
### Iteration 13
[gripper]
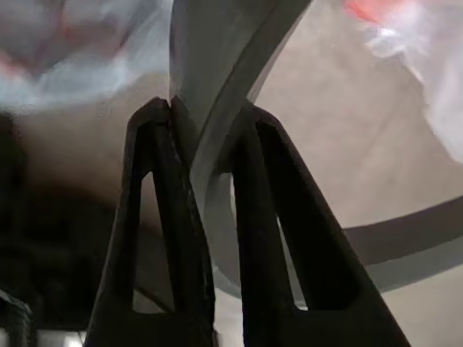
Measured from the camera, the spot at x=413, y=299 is 91 cm away.
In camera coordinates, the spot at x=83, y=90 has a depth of 25 cm.

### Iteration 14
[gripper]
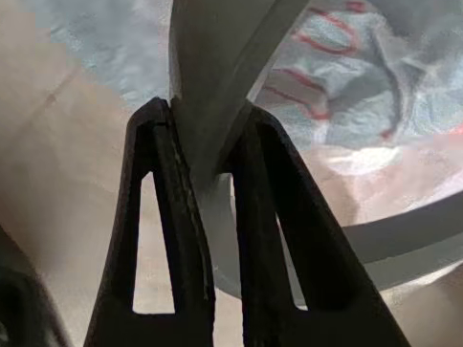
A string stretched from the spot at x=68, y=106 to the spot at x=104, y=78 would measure 5 cm.
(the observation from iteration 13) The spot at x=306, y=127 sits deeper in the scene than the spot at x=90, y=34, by 40 cm.
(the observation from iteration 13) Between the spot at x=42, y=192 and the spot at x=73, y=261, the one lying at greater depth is the spot at x=42, y=192.
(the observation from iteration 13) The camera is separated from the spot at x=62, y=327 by 43 cm.
